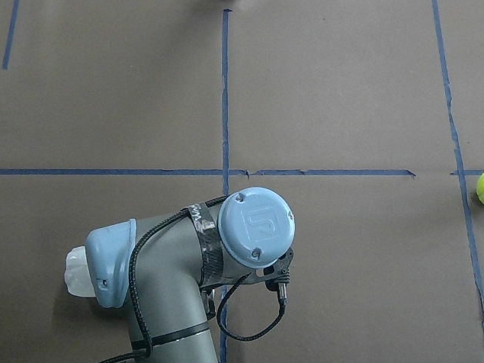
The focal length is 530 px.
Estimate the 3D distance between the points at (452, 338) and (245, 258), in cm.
45.0
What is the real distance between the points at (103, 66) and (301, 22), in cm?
38.3
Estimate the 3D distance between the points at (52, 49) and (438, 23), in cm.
72.6
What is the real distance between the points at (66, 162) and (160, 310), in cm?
51.4
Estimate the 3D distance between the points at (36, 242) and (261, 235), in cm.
49.7
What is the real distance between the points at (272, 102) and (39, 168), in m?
0.417
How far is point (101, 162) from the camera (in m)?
0.900
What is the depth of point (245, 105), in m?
0.943
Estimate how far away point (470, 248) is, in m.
0.854
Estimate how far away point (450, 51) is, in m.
0.985
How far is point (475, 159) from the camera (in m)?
0.906
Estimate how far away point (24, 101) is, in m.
0.941
